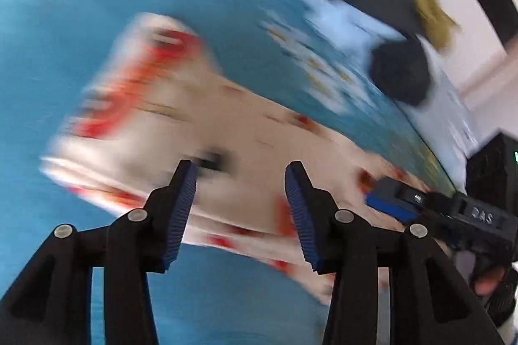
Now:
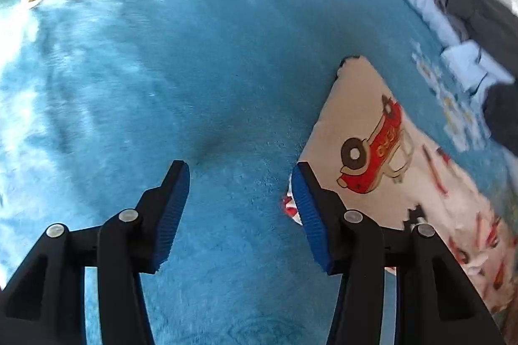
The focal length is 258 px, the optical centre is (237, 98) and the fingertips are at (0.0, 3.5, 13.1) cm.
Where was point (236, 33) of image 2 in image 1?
[52, 34]
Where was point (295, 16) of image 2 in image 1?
[121, 6]
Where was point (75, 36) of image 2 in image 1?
out of view
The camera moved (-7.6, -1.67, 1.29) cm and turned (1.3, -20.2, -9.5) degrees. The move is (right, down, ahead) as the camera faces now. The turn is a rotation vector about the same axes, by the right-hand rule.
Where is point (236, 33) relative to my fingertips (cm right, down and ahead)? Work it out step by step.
Same point in image 1: (52, 34)
Lens distortion: too large to triangulate
Estimated depth ≈ 19.6 cm
Right of the camera ≈ -0.1 cm
Down from the camera ≈ -5.1 cm
Offset = (right, down, depth) - fingertips = (-0.1, -5.1, 19.6) - (0.0, 3.5, 13.1) = (-0.1, -8.6, 6.5) cm
Between the fingers? no
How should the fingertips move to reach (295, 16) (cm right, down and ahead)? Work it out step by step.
Same point in image 1: (121, 6)
Lens distortion: too large to triangulate
Estimated depth ≈ 23.5 cm
Right of the camera ≈ 5.5 cm
Down from the camera ≈ -8.0 cm
Offset = (right, down, depth) - fingertips = (5.5, -8.0, 23.5) - (0.0, 3.5, 13.1) = (5.5, -11.5, 10.4) cm
Between the fingers? no
